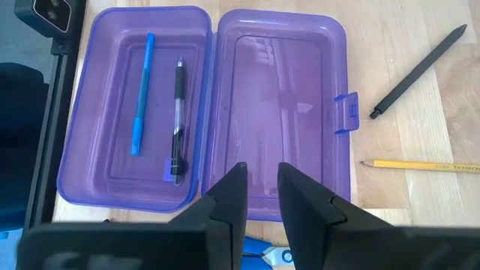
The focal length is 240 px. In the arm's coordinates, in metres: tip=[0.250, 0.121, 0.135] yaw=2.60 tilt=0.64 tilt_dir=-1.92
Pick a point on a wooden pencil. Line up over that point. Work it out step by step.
Wooden pencil: at (420, 164)
Spot straight below the gripper: (269, 190)
Error right in the image ≈ 0.147 m
Error up in the image ≈ 0.023 m
Image right, in the arm's axes = (cos(yaw), sin(yaw)) = (cos(2.60), sin(2.60)) = (-0.857, 0.516)
Image up, in the arm's axes = (-sin(yaw), cos(yaw)) = (-0.516, -0.857)
Move = error right × image right + error up × image up = 0.147 × (-0.857, 0.516) + 0.023 × (-0.516, -0.857) = (-0.138, 0.056) m
Target = tip + move = (0.250, 0.121) + (-0.138, 0.056) = (0.112, 0.177) m
Distance to move = √((-0.138)² + 0.056²) = 0.149 m
Lined up before the move (within 0.02 m)? 0.149 ≥ 0.02, so no
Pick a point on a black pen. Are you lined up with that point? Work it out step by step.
Black pen: at (178, 121)
Spot straight below the gripper: (269, 190)
Error right in the image ≈ -0.098 m
Error up in the image ≈ 0.074 m
Image right, in the arm's axes = (cos(yaw), sin(yaw)) = (cos(2.60), sin(2.60)) = (-0.857, 0.516)
Image up, in the arm's axes = (-sin(yaw), cos(yaw)) = (-0.516, -0.857)
Move = error right × image right + error up × image up = -0.098 × (-0.857, 0.516) + 0.074 × (-0.516, -0.857) = (0.046, -0.114) m
Target = tip + move = (0.250, 0.121) + (0.046, -0.114) = (0.296, 0.007) m
Distance to move = √(0.046² + (-0.114)²) = 0.123 m
Lined up (within 0.02 m)? 0.123 ≥ 0.02, so no
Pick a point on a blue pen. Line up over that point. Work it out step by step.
Blue pen: at (141, 93)
Spot straight below the gripper: (269, 190)
Error right in the image ≈ -0.144 m
Error up in the image ≈ 0.109 m
Image right, in the arm's axes = (cos(yaw), sin(yaw)) = (cos(2.60), sin(2.60)) = (-0.857, 0.516)
Image up, in the arm's axes = (-sin(yaw), cos(yaw)) = (-0.516, -0.857)
Move = error right × image right + error up × image up = -0.144 × (-0.857, 0.516) + 0.109 × (-0.516, -0.857) = (0.067, -0.168) m
Target = tip + move = (0.250, 0.121) + (0.067, -0.168) = (0.317, -0.047) m
Distance to move = √(0.067² + (-0.168)²) = 0.181 m
Lined up before the move (within 0.02 m)? 0.181 ≥ 0.02, so no
